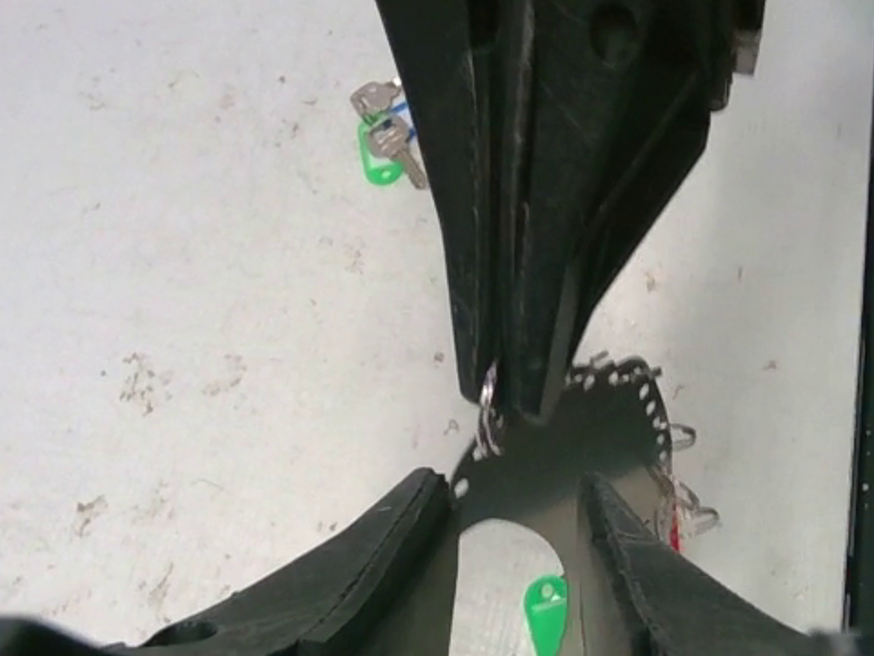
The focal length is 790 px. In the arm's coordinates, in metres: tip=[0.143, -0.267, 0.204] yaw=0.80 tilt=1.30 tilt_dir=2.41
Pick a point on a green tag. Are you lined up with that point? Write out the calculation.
Green tag: at (544, 600)
Where the gripper would land if lowered straight down: (593, 626)
Error right in the picture ≈ -0.020 m
Error up in the picture ≈ 0.011 m
Picture right, in the arm's axes = (cos(yaw), sin(yaw)) = (cos(0.80), sin(0.80)) = (0.697, 0.717)
Picture up, in the arm's axes = (-sin(yaw), cos(yaw)) = (-0.717, 0.697)
Move = error right × picture right + error up × picture up = -0.020 × (0.697, 0.717) + 0.011 × (-0.717, 0.697) = (-0.022, -0.007) m
New position = tip + move = (0.143, -0.267) + (-0.022, -0.007) = (0.121, -0.274) m
Distance to move = √((-0.022)² + (-0.007)²) = 0.023 m
Lined up (within 0.02 m)? 0.023 ≥ 0.02, so no
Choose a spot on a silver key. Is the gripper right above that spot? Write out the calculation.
Silver key: at (389, 133)
Where the gripper would land if lowered straight down: (593, 626)
Error right in the picture ≈ -0.107 m
Error up in the picture ≈ 0.267 m
Picture right, in the arm's axes = (cos(yaw), sin(yaw)) = (cos(0.80), sin(0.80)) = (0.697, 0.717)
Picture up, in the arm's axes = (-sin(yaw), cos(yaw)) = (-0.717, 0.697)
Move = error right × picture right + error up × picture up = -0.107 × (0.697, 0.717) + 0.267 × (-0.717, 0.697) = (-0.266, 0.109) m
New position = tip + move = (0.143, -0.267) + (-0.266, 0.109) = (-0.123, -0.158) m
Distance to move = √((-0.266)² + 0.109²) = 0.287 m
Lined up (within 0.02 m)? 0.287 ≥ 0.02, so no
